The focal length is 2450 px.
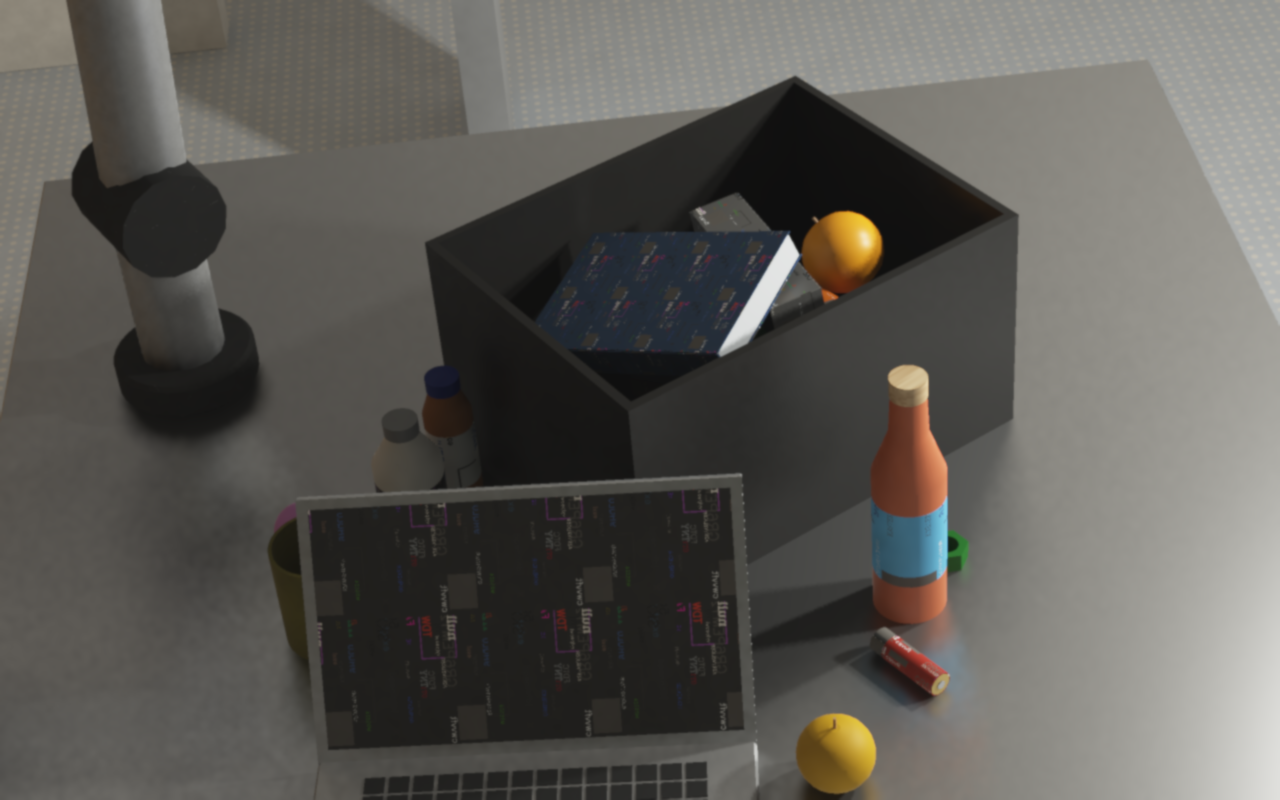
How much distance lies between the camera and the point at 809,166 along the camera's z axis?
2.272m

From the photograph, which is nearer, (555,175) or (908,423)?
(908,423)

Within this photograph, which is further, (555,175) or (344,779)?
(555,175)

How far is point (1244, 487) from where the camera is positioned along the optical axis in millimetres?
2086

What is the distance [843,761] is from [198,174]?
0.791 m

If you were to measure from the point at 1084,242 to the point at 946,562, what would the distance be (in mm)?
528

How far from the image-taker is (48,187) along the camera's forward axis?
8.520 feet

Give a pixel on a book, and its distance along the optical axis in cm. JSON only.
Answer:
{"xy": [667, 298], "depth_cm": 203.7}

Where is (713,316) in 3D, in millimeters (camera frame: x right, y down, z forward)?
(60, -68, 1991)

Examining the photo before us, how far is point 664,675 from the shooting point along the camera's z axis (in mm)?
1876

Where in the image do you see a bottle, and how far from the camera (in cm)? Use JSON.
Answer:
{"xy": [909, 507], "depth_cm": 190.9}

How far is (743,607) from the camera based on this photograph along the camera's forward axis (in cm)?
186.5

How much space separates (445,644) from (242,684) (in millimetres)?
210

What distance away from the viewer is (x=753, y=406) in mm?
1961

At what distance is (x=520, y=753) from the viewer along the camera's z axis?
6.203 ft

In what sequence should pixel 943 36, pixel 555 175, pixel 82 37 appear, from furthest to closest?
pixel 943 36 > pixel 555 175 > pixel 82 37

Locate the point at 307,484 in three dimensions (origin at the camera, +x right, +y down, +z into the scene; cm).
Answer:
(-29.6, 7.5, 218.1)

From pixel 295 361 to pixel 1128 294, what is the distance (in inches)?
31.12

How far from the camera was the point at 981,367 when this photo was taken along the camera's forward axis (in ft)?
6.942
